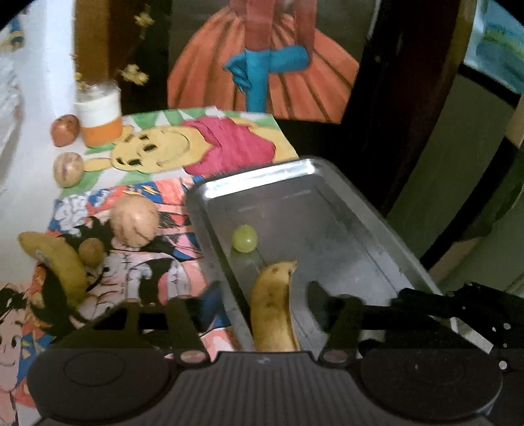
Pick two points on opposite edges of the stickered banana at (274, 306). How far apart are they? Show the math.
True span ≈ 2.9 cm
Endpoints: (250, 307), (289, 306)
Apparent span = √((289 − 250)² + (307 − 306)²) = 39 px
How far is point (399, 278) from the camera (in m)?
0.229
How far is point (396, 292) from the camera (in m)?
0.222
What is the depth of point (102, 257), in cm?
20.1
